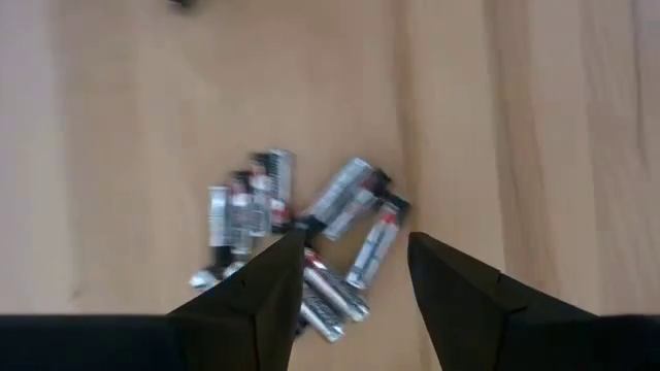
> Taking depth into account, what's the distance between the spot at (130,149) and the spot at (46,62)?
Around 6.8 centimeters
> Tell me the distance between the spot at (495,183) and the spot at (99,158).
Around 21.0 centimeters
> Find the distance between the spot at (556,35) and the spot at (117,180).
Around 23.9 centimeters
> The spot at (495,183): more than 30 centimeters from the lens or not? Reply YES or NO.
NO
